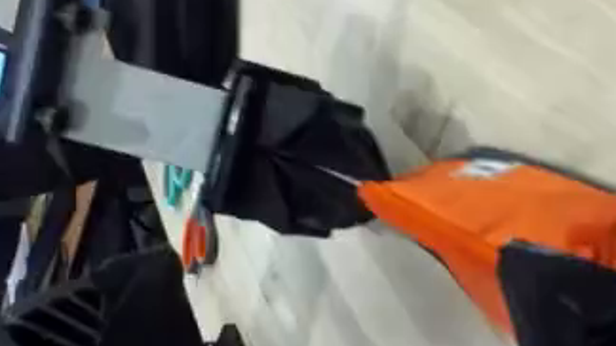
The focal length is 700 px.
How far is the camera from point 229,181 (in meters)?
0.444

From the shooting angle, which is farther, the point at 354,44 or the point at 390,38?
the point at 354,44

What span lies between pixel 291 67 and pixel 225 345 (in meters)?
0.283

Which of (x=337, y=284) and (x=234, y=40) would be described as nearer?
(x=234, y=40)

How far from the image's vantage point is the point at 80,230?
159.3 cm

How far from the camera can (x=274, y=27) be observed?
728mm

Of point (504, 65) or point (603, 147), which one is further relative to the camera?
point (504, 65)

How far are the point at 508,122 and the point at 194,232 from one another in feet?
1.546

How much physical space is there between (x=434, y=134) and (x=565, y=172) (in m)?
0.119

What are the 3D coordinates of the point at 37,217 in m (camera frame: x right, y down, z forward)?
(-0.754, 0.126, 1.968)

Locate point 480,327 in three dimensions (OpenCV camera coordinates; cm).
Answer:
(10.5, 9.4, 41.5)

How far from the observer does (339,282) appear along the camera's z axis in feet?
1.823

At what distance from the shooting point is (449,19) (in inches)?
19.06

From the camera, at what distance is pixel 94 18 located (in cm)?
43.1

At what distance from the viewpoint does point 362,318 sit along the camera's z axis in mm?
520

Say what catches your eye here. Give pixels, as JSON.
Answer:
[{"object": "bag", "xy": [577, 238]}]

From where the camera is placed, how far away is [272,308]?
644 millimetres

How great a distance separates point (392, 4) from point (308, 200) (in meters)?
0.208
